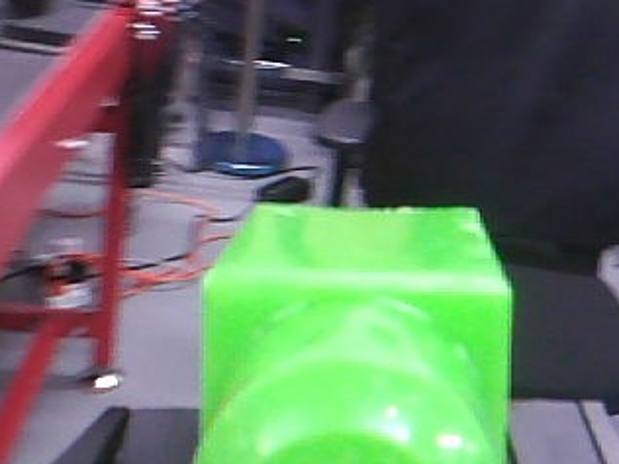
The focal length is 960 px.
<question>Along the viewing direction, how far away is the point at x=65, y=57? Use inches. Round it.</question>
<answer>I'd estimate 49 in.</answer>
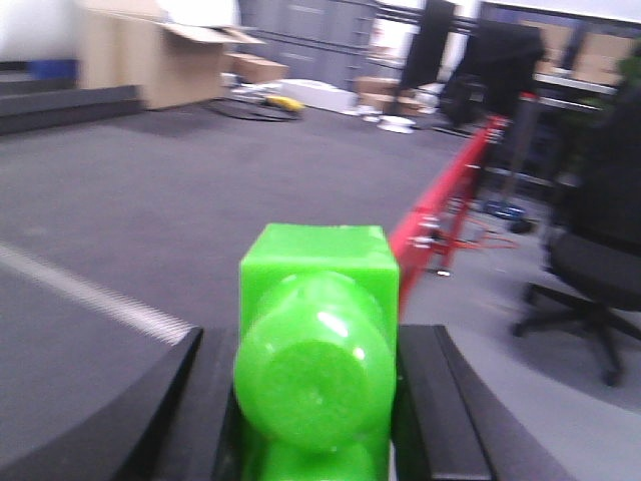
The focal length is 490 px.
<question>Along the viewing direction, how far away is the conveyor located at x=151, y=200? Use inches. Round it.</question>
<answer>I'd estimate 37 in.</answer>
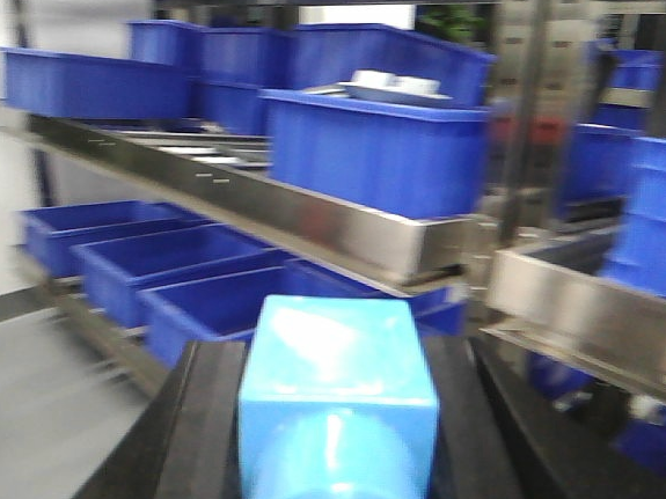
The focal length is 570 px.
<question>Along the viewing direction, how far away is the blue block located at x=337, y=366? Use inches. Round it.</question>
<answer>I'd estimate 4 in.</answer>
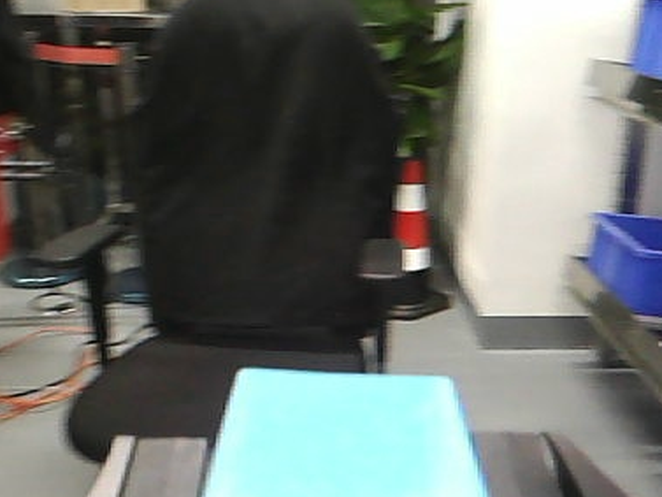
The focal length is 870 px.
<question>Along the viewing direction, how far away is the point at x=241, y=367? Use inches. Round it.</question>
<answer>I'd estimate 66 in.</answer>
